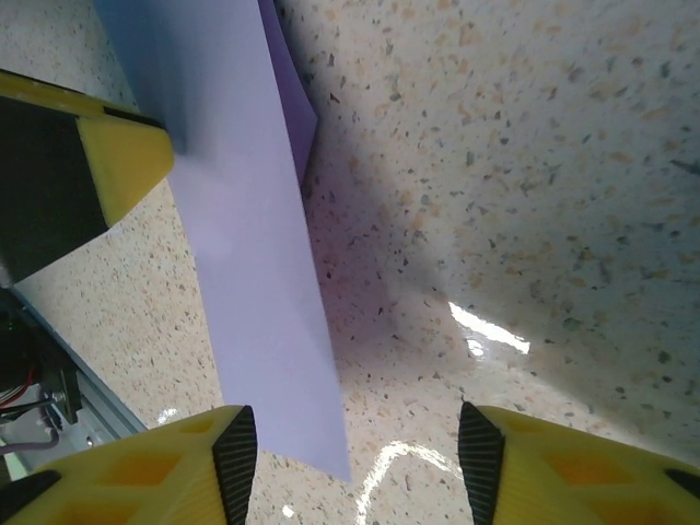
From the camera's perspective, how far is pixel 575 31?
0.082 metres

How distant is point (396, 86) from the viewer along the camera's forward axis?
0.360 ft

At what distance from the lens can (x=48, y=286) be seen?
1.187 feet

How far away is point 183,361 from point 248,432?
0.157 meters

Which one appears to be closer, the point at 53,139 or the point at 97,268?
the point at 53,139

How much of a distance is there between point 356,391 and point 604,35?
119 mm

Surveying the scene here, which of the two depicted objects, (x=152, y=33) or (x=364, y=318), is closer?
(x=364, y=318)

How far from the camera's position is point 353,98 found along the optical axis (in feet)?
0.391

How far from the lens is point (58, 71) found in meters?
0.242

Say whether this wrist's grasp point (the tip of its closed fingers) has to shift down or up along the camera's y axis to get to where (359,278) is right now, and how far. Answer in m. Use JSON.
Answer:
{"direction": "up", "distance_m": 0.031}

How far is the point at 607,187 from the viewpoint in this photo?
3.36 inches

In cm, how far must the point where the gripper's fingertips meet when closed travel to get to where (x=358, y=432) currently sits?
6.3

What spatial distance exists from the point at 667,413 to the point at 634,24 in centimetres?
7.7

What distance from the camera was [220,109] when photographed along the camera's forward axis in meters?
0.155

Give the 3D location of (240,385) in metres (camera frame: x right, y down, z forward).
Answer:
(-0.050, 0.054, 0.193)

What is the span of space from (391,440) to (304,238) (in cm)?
7.3

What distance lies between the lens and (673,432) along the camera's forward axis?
88 millimetres

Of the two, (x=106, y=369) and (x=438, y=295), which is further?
(x=106, y=369)

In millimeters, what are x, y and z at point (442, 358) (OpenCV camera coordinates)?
(26, 26, 121)

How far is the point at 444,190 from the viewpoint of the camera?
0.355ft

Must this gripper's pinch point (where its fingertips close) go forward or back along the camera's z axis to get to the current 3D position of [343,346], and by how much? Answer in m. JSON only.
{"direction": "forward", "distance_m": 0.053}

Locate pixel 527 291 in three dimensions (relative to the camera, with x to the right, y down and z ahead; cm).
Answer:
(4.2, 0.6, 10.1)

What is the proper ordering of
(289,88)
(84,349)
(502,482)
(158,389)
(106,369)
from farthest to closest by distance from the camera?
(84,349) → (106,369) → (158,389) → (289,88) → (502,482)

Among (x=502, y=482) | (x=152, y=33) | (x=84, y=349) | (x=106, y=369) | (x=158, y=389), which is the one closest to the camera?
(x=502, y=482)

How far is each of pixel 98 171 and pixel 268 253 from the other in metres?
0.060

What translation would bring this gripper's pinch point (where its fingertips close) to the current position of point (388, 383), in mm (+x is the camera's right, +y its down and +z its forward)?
(10, 3, 44)
